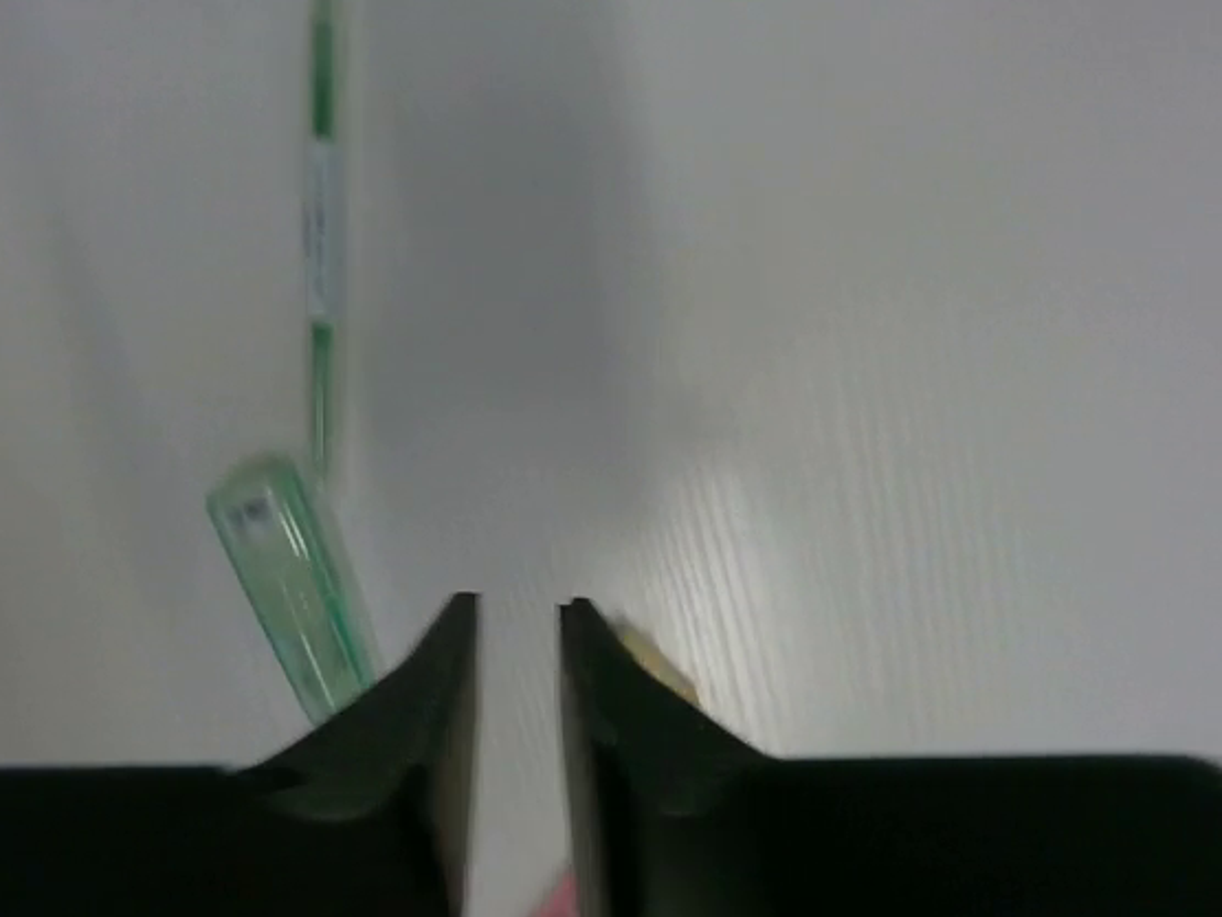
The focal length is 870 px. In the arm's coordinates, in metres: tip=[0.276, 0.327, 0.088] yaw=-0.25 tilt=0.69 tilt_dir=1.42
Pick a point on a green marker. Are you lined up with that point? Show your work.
Green marker: at (326, 174)
Going straight down, the gripper lands at: (551, 503)
Gap right in the picture ≈ -0.062 m
Gap up in the picture ≈ 0.093 m
Picture right, in the arm's axes = (cos(yaw), sin(yaw)) = (cos(-0.25), sin(-0.25)) = (0.969, -0.247)
Picture up, in the arm's axes = (-sin(yaw), cos(yaw)) = (0.247, 0.969)
Move = gap right × picture right + gap up × picture up = -0.062 × (0.969, -0.247) + 0.093 × (0.247, 0.969) = (-0.037, 0.105) m
Target = tip + move = (0.276, 0.327) + (-0.037, 0.105) = (0.239, 0.432) m
Distance to move = √((-0.037)² + 0.105²) = 0.111 m
Lined up (within 0.02 m)? 0.111 ≥ 0.02, so no
